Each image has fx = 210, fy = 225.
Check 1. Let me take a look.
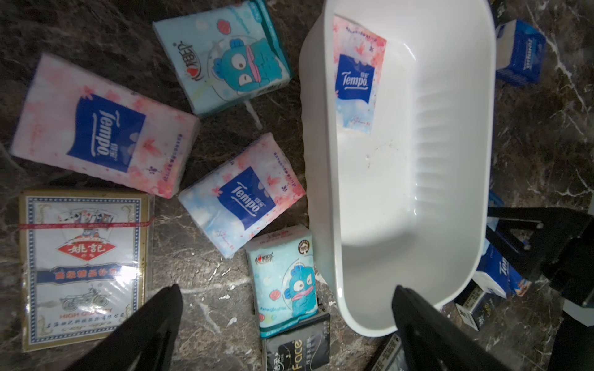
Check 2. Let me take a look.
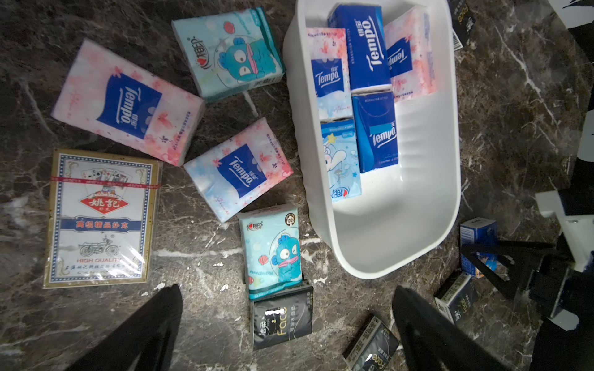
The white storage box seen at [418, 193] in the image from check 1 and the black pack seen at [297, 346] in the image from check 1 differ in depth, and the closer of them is the black pack.
